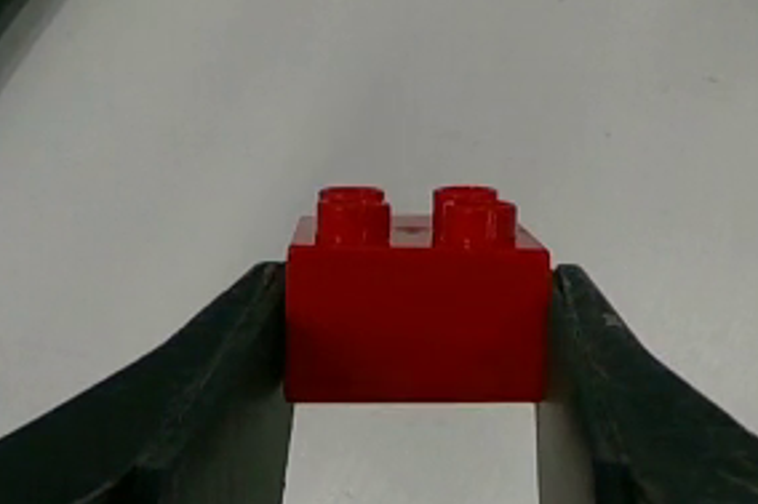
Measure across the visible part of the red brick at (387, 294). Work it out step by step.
Actual size ≈ 3.1 cm
Edge pixels: (286, 294), (551, 294)
Apparent size = 551 - 286 = 265 px
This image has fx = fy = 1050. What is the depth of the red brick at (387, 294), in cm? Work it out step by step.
Depth = focal length · actual size / apparent size = 1050 · 3.1 / 265 = 12.3 cm
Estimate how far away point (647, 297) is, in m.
0.351
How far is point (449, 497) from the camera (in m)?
0.336
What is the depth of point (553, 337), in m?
0.123
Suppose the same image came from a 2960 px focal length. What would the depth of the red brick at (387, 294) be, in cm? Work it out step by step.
Depth = focal length · actual size / apparent size = 2960 · 3.1 / 265 = 34.6 cm
